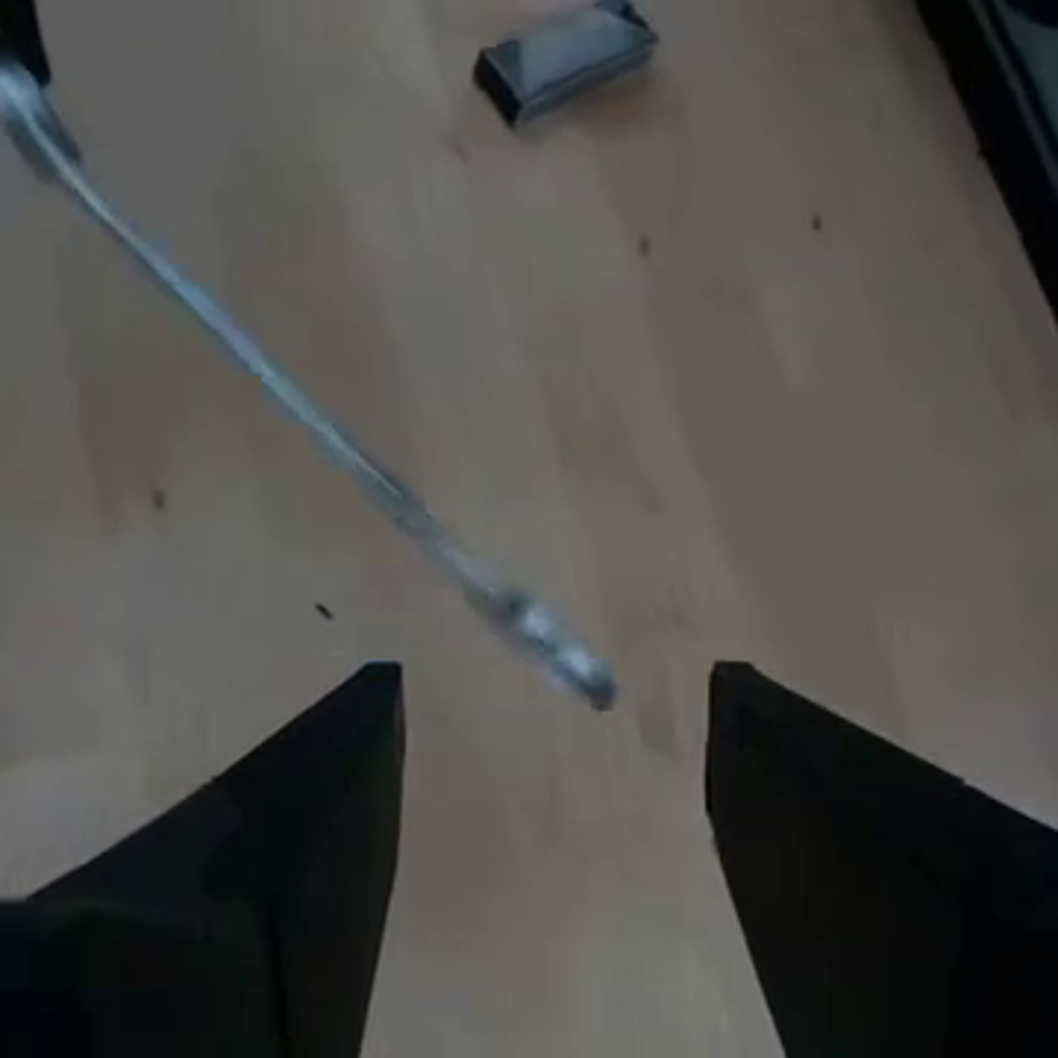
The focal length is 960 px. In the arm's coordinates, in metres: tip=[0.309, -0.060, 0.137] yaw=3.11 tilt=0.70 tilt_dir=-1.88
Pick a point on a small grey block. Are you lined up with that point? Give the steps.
Small grey block: at (568, 66)
Where the gripper would land, going straight down: (371, 775)
Error right in the image ≈ 0.057 m
Error up in the image ≈ 0.226 m
Image right, in the arm's axes = (cos(yaw), sin(yaw)) = (cos(3.11), sin(3.11)) = (-1.000, 0.032)
Image up, in the arm's axes = (-sin(yaw), cos(yaw)) = (-0.032, -1.000)
Move = error right * image right + error up * image up = 0.057 * (-1.000, 0.032) + 0.226 * (-0.032, -1.000) = (-0.064, -0.224) m
Goal = tip + move = (0.309, -0.060) + (-0.064, -0.224) = (0.245, -0.284) m
Distance to move = sqrt((-0.064)^2 + (-0.224)^2) = 0.233 m
Lined up (within 0.02 m)? 0.233 >= 0.02, so no
